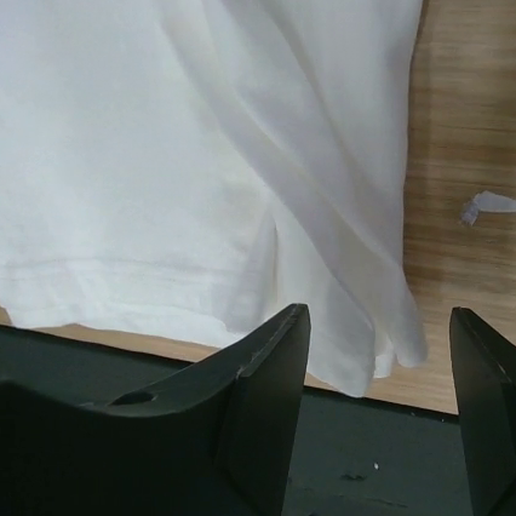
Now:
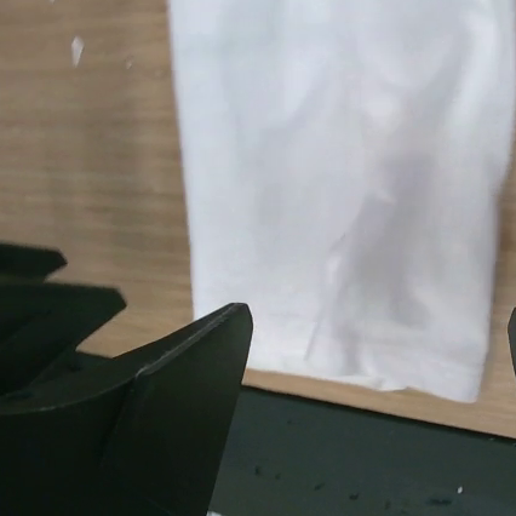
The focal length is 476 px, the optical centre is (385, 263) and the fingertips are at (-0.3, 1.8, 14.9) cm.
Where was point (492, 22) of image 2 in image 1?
out of view
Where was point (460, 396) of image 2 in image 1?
[353, 390]
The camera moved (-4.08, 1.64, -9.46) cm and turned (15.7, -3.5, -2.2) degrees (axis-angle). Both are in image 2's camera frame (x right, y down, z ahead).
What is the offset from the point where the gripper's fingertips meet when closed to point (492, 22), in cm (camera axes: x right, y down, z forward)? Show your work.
Same point in image 1: out of view, so can't triangulate
Depth ≈ 23.5 cm
Right of the camera = (x − centre x) × depth / focal length = (492 − 385) × 23.5 / 476 = 5.3 cm
Down from the camera = (y − centre y) × depth / focal length = (22 − 263) × 23.5 / 476 = -11.9 cm
From the fingertips = (right, down, depth) − fingertips = (5.3, -11.9, 23.5) − (-0.3, 1.8, 14.9) = (5.6, -13.7, 8.6) cm
Between the fingers? no
